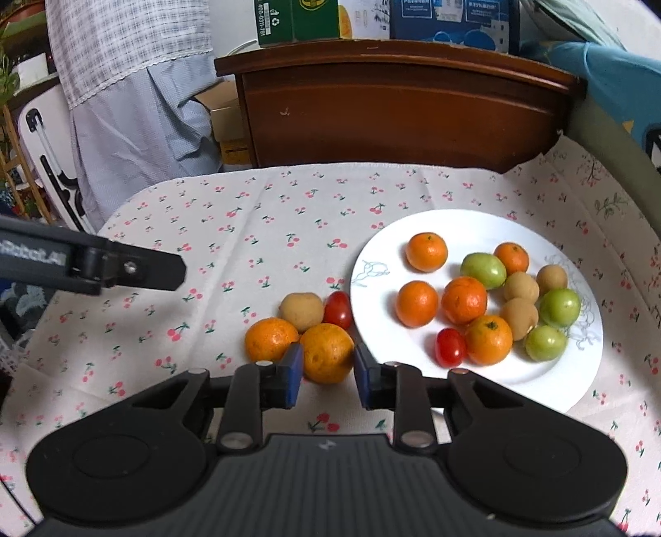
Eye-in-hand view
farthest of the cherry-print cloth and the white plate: cherry-print cloth
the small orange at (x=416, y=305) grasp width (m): 0.027
